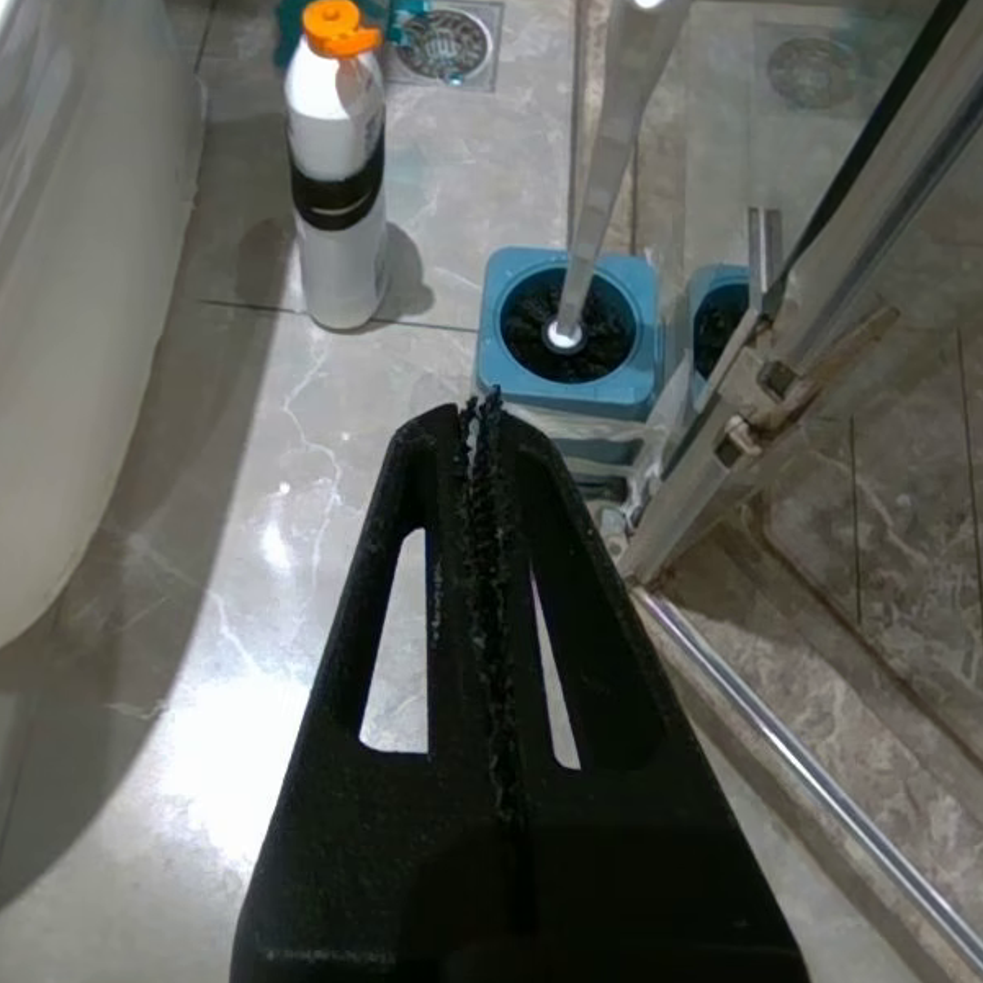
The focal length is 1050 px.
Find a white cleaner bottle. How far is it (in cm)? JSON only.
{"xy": [332, 77], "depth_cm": 60.3}
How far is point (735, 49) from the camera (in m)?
0.874
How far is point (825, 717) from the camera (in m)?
0.634
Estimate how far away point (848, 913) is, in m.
0.627
